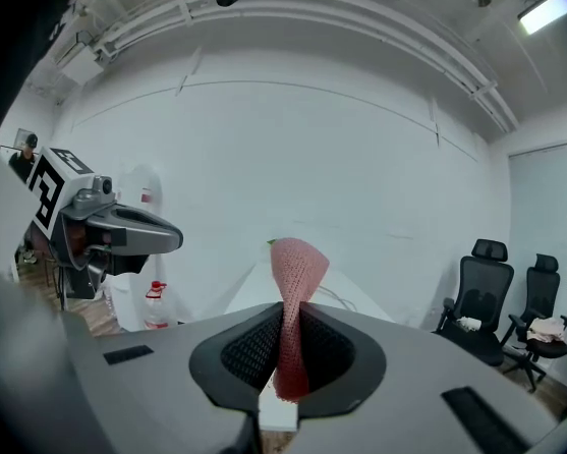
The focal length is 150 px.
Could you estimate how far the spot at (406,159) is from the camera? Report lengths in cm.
99.3 centimetres
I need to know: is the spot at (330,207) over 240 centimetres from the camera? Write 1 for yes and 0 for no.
0
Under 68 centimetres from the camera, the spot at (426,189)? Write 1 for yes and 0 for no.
0
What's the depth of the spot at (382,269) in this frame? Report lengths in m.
1.053 metres
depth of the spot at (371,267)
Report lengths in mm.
1055 millimetres
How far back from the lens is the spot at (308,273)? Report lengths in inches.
4.7 inches
